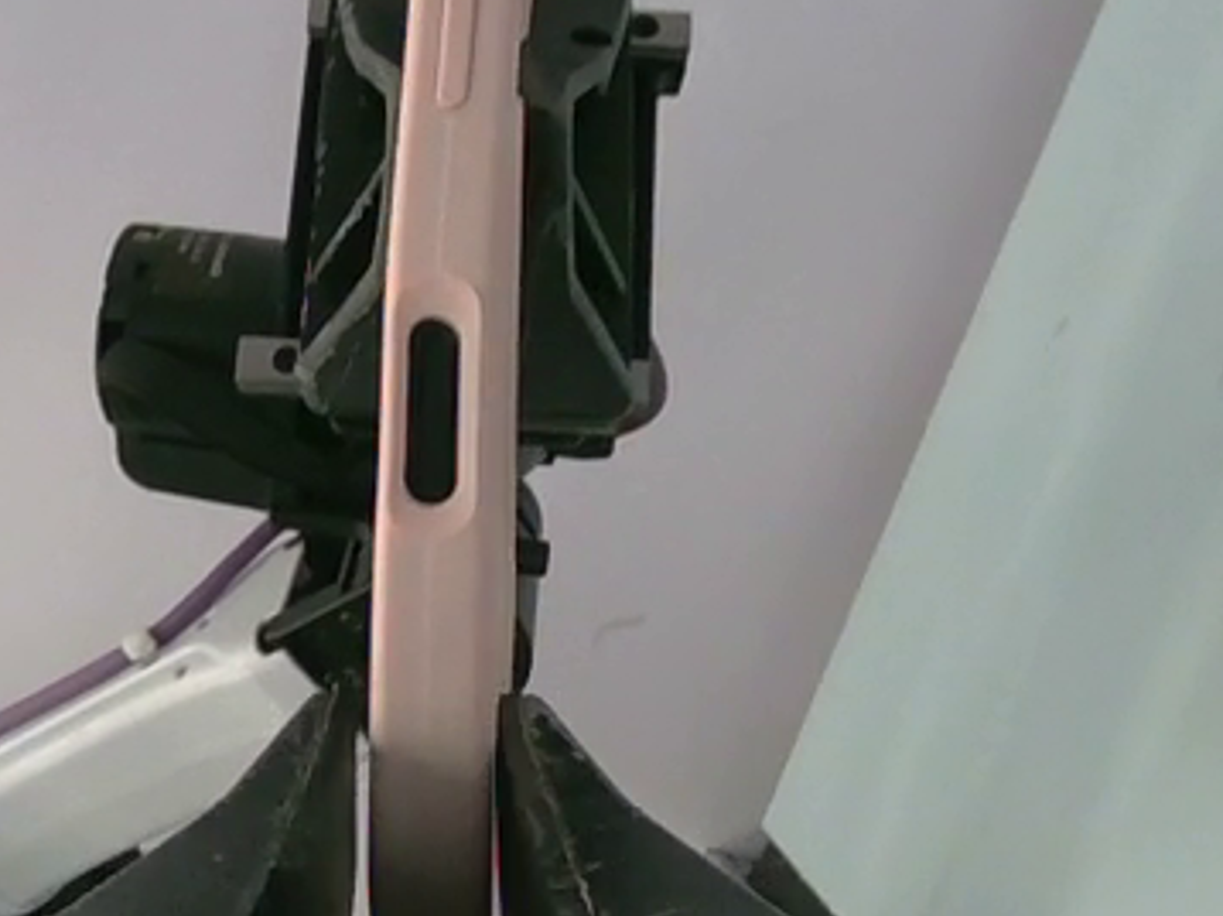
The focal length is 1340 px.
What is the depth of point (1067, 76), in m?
0.80
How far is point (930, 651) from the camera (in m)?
0.70
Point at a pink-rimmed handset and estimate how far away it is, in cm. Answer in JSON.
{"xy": [445, 490], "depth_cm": 14.3}
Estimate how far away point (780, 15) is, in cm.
78.6
